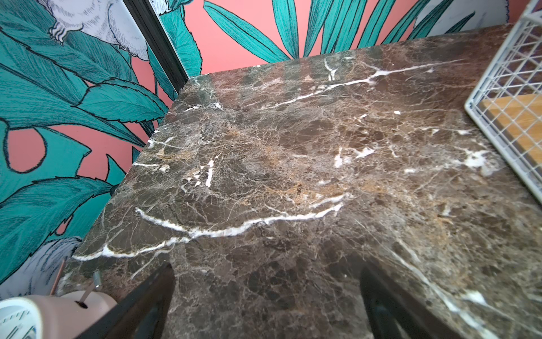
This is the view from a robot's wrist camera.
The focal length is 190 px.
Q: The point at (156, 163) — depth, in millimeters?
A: Approximately 267 mm.
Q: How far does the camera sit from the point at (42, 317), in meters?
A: Around 0.115 m.
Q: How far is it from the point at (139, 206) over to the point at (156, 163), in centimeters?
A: I get 6.3 cm.
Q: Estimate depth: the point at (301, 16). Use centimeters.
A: About 34.6 cm from the camera.
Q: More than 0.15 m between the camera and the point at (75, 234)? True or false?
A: True.
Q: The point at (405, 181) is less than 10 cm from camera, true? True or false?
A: False.
